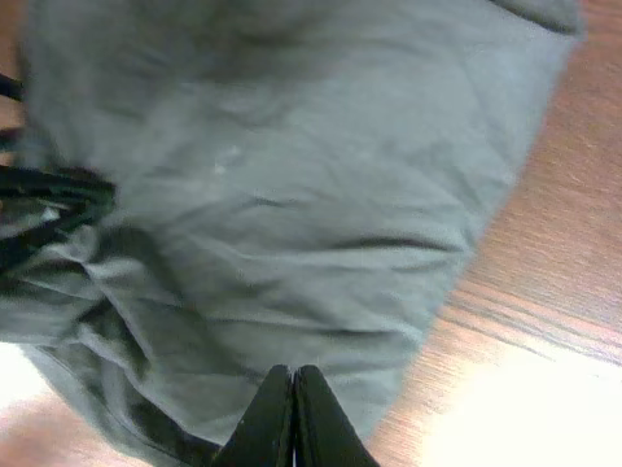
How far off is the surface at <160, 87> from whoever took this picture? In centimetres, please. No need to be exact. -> It's roughly 27 centimetres from the lens.
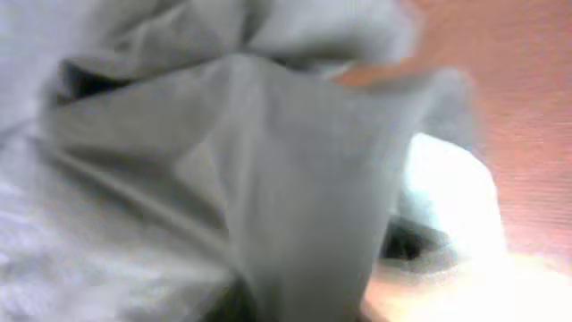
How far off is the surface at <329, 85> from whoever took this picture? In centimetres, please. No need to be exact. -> It's roughly 21 centimetres from the lens.
